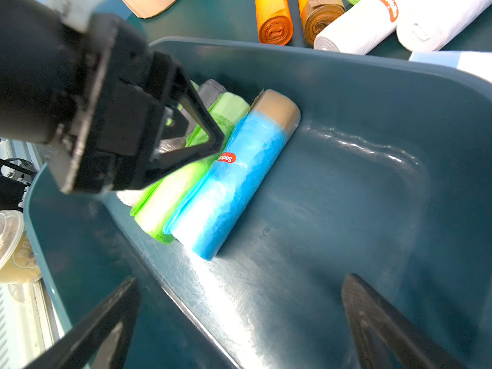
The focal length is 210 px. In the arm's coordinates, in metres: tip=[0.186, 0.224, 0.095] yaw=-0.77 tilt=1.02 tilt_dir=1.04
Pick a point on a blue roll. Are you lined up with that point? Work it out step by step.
Blue roll: at (203, 219)
Spot straight below the gripper: (277, 298)
Offset right in the image: about -0.045 m
Offset up in the image: about 0.051 m
Image right, in the arm's axes = (cos(yaw), sin(yaw)) = (cos(-0.77), sin(-0.77)) = (0.718, -0.696)
Image up, in the arm's axes = (-sin(yaw), cos(yaw)) = (0.696, 0.718)
Move = offset right * image right + offset up * image up = -0.045 * (0.718, -0.696) + 0.051 * (0.696, 0.718) = (0.003, 0.068) m
Goal = tip + move = (0.186, 0.224) + (0.003, 0.068) = (0.189, 0.292) m
Length of the move = sqrt(0.003^2 + 0.068^2) = 0.068 m
Lined up (within 0.02 m)? 0.068 >= 0.02, so no
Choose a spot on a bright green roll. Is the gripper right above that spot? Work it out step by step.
Bright green roll: at (154, 210)
Spot straight below the gripper: (277, 298)
Offset right in the image: about -0.096 m
Offset up in the image: about 0.064 m
Image right, in the arm's axes = (cos(yaw), sin(yaw)) = (cos(-0.77), sin(-0.77)) = (0.718, -0.696)
Image up, in the arm's axes = (-sin(yaw), cos(yaw)) = (0.696, 0.718)
Move = offset right * image right + offset up * image up = -0.096 * (0.718, -0.696) + 0.064 * (0.696, 0.718) = (-0.024, 0.113) m
Goal = tip + move = (0.186, 0.224) + (-0.024, 0.113) = (0.162, 0.337) m
Length of the move = sqrt((-0.024)^2 + 0.113^2) = 0.116 m
Lined up (within 0.02 m)? 0.116 >= 0.02, so no
